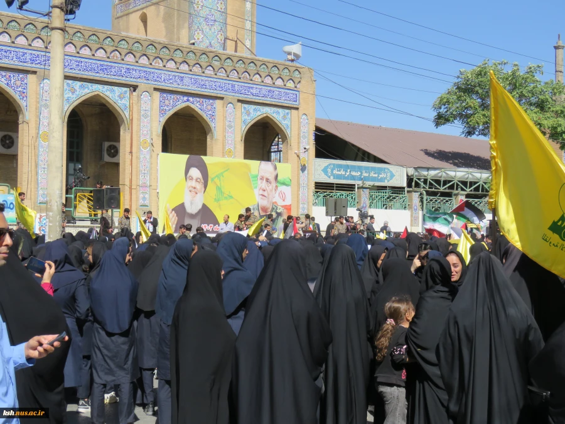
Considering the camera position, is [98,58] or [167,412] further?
[98,58]

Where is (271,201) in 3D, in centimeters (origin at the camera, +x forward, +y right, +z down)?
(1944, -31, -28)

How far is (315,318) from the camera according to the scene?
148 inches

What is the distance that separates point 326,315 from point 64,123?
14.6 meters

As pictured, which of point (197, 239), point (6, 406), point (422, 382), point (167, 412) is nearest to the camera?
point (6, 406)

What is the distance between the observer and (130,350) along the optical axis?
5.50 metres

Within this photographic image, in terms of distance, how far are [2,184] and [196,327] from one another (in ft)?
45.7

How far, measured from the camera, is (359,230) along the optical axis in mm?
15359

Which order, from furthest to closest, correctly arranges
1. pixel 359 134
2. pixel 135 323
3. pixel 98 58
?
pixel 359 134 → pixel 98 58 → pixel 135 323

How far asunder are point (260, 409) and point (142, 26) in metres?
23.6

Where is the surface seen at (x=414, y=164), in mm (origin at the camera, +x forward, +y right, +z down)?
(25172, 4825, -1719)

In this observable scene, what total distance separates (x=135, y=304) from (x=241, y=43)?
18457 millimetres

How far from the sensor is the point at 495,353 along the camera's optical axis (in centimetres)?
331

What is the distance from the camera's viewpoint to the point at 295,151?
2169 centimetres

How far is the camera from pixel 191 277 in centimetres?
422

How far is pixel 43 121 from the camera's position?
17.3 m

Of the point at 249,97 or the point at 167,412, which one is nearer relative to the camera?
the point at 167,412

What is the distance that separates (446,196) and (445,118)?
2.98 metres

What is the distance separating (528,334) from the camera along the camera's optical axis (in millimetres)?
3268

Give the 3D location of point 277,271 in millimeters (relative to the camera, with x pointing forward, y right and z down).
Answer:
(3807, -26, 326)

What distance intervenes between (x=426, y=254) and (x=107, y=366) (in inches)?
122

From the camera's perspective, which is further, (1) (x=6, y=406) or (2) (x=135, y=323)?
(2) (x=135, y=323)

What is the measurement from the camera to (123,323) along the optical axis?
5.37m
